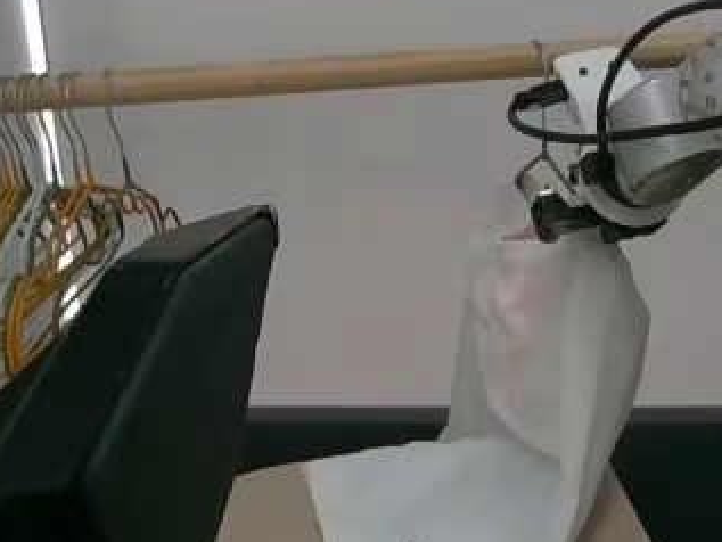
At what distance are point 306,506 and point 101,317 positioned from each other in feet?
2.040

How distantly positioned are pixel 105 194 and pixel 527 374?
388mm

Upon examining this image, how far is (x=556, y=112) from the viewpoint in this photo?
529 millimetres

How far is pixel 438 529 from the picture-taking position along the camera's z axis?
2.025 feet

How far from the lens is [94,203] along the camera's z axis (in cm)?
77.8

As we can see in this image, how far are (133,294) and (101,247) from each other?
2.368 ft

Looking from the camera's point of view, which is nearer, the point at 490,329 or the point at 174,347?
the point at 174,347

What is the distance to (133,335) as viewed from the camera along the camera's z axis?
0.074 m

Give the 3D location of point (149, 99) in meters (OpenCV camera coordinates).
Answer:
(-0.164, -0.136, 0.721)

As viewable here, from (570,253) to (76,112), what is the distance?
1.407 ft

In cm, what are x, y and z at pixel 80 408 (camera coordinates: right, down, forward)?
(-2.0, 1.0, 6.8)

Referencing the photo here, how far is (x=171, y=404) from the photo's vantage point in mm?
75

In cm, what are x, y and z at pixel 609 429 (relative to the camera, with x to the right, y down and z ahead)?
(16.8, 10.7, 60.1)

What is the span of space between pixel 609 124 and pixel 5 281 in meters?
0.437

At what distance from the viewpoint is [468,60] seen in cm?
68.1

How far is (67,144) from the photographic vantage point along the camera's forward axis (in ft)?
2.518

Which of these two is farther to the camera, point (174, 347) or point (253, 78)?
point (253, 78)

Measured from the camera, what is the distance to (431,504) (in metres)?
0.645

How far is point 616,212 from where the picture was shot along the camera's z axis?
0.502m
